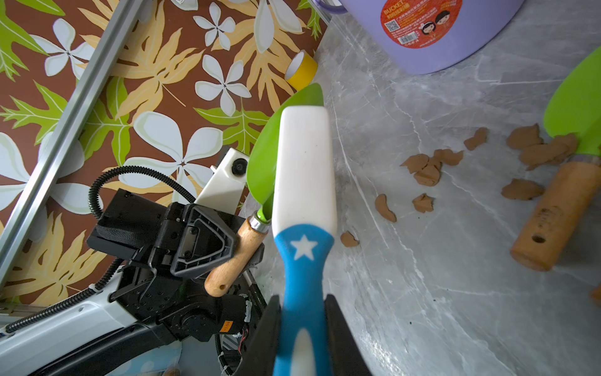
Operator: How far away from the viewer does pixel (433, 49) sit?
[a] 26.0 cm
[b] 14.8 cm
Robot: a
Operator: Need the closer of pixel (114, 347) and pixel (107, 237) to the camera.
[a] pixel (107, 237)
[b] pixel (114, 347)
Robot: a
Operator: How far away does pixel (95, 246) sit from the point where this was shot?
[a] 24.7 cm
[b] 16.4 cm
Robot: a
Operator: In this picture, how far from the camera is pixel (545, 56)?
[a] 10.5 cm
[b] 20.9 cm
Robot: b
